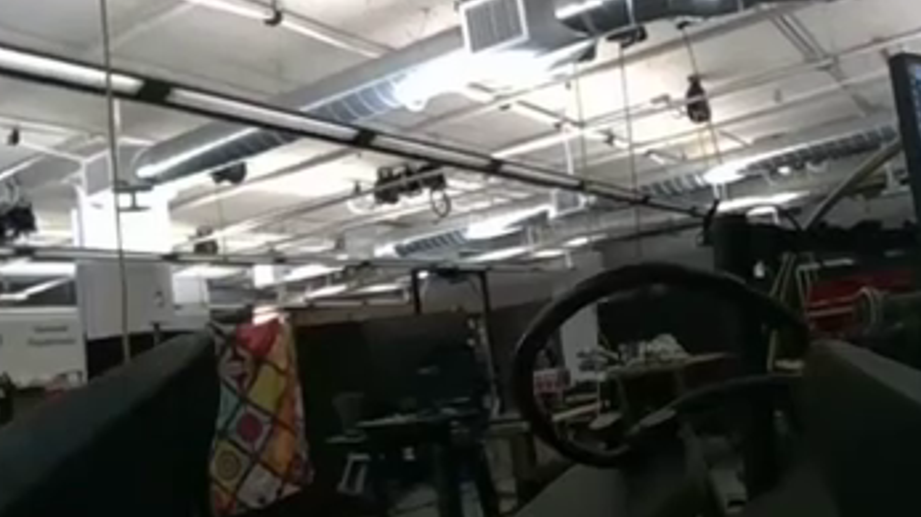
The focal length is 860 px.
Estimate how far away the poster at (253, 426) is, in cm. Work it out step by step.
Real size ≈ 120.5 cm
Endpoints: (240, 326), (264, 508)
Size in pixels = sqrt((264 - 240)^2 + (508 - 326)^2) = 184 px
Distance = focal length * real size / size in pixels = 860 * 120.5 / 184 = 563.2 cm
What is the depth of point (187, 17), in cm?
399.9
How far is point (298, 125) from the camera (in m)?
4.24
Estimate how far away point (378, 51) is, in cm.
454.8
